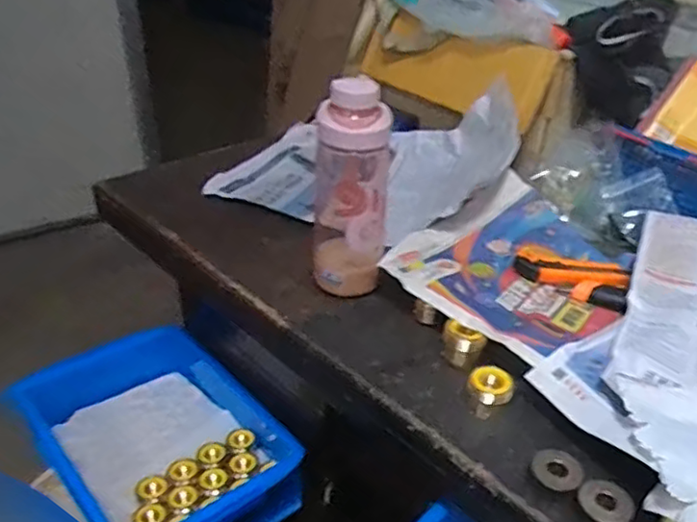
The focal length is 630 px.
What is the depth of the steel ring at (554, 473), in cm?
48.8
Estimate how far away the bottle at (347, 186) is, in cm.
62.6
